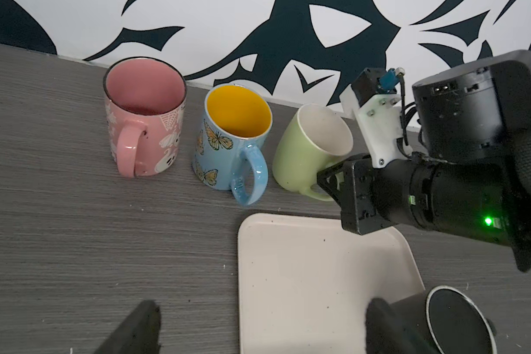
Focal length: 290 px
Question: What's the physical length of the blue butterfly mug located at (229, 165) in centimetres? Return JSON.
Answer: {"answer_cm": 12.9}

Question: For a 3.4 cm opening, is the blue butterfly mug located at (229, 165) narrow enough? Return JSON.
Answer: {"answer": false}

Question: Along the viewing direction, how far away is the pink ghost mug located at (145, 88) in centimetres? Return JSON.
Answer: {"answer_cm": 36.3}

